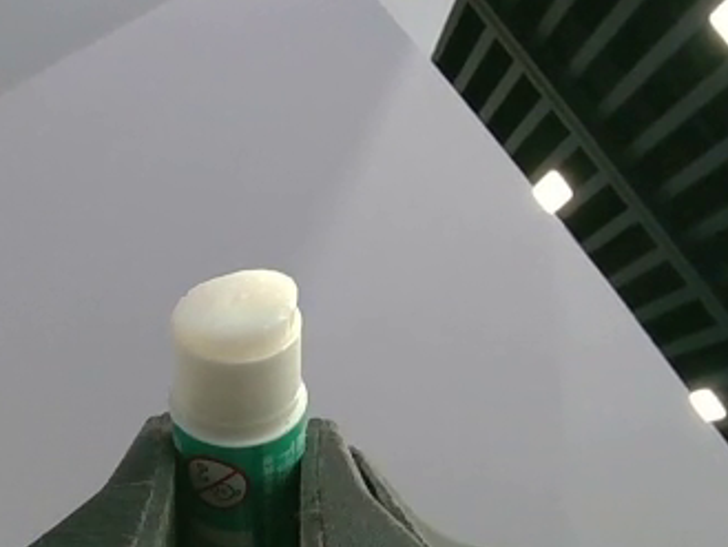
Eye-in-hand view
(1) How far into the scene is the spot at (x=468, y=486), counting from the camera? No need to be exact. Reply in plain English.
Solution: Around 845 mm.
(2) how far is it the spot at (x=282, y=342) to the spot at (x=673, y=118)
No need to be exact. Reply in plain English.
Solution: approx 2516 mm
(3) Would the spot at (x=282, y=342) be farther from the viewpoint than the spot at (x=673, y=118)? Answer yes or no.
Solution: No
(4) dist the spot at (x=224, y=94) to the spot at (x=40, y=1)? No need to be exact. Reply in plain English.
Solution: Best guess: 204 mm.
